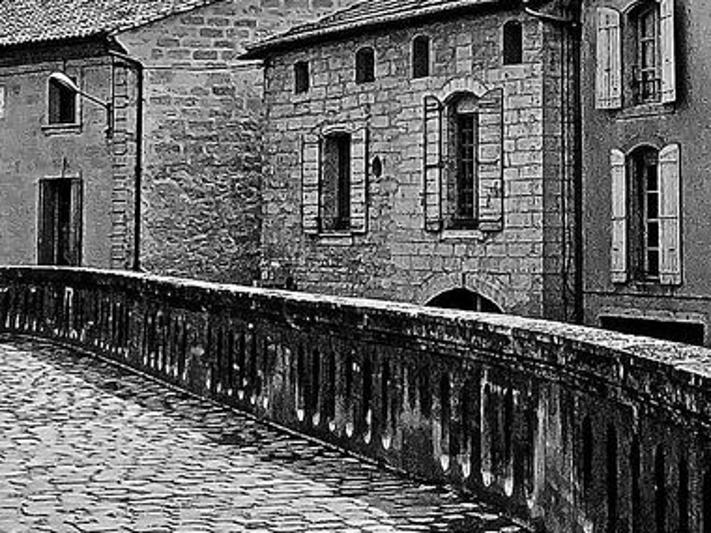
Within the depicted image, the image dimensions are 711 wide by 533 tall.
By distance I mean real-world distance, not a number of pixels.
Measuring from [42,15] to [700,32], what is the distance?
1989 cm

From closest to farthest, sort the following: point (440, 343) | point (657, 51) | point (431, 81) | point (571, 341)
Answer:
point (571, 341) < point (440, 343) < point (657, 51) < point (431, 81)

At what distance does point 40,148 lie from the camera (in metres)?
33.8

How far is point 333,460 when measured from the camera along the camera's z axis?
904 cm

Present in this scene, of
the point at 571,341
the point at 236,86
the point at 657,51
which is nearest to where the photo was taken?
the point at 571,341

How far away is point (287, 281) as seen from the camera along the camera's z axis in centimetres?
2965

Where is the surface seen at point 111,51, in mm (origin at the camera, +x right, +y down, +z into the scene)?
(-5356, -4722, 31851)

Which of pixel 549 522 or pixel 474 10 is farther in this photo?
pixel 474 10

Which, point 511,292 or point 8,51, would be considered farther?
point 8,51

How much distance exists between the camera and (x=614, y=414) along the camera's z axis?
19.4 feet

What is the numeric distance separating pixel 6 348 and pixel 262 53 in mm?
14015

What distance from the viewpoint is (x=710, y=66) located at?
21.0 meters

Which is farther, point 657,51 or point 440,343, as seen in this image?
point 657,51

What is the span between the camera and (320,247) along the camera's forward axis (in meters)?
28.6

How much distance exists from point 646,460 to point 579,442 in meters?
0.81

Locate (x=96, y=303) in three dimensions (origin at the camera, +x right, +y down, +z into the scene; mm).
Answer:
(-2945, 419, 16672)

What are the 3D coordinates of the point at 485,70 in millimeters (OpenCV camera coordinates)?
(2187, -3307, 24434)

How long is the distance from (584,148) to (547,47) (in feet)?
5.80

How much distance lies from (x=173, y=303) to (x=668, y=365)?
8605mm

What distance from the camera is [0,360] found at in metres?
16.0

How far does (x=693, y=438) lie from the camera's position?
502cm

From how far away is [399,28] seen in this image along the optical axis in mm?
26272

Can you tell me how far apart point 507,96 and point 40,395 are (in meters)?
13.1
